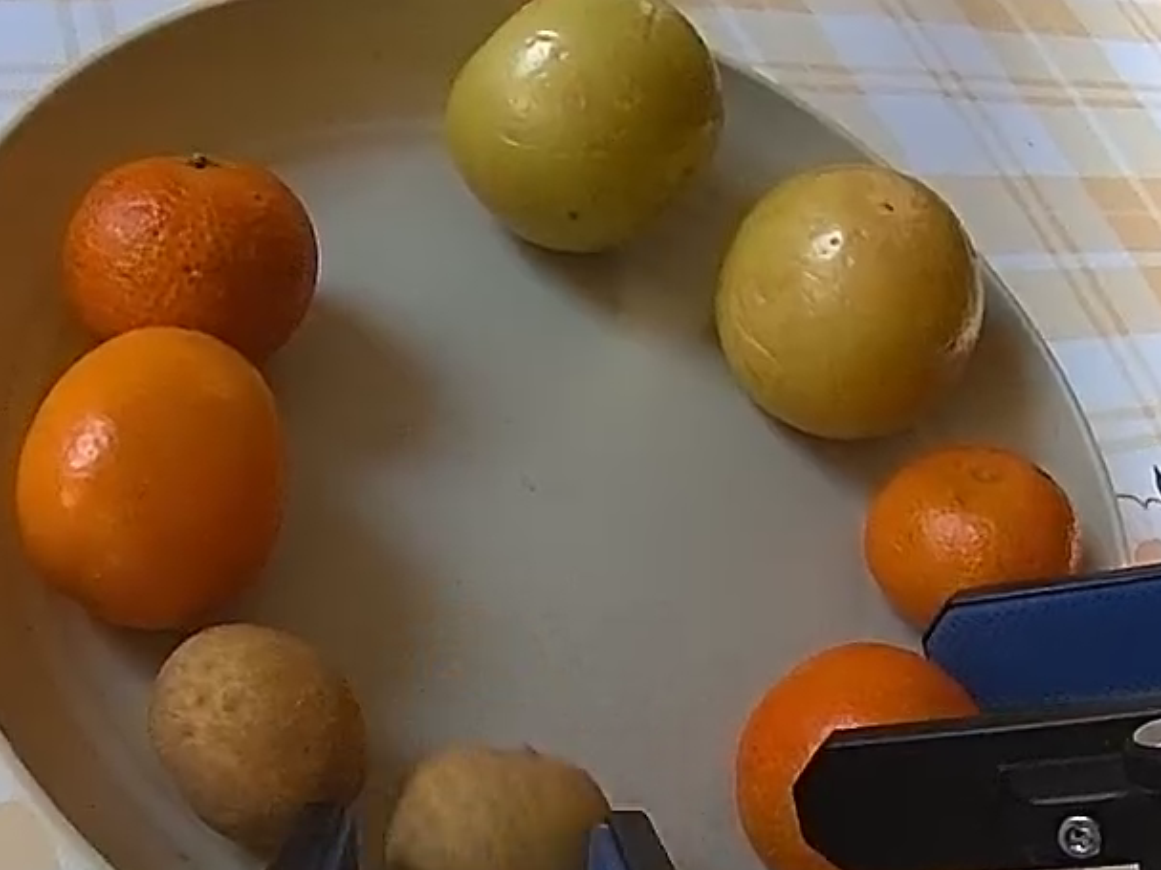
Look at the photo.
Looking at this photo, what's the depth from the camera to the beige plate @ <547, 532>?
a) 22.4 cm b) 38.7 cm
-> a
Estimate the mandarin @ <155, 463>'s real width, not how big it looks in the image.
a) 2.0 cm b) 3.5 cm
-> b
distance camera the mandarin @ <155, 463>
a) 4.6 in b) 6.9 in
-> b
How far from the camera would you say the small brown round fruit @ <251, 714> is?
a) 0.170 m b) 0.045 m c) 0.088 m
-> a
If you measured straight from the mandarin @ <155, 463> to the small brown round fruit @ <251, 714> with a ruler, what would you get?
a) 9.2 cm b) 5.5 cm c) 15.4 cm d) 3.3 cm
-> d
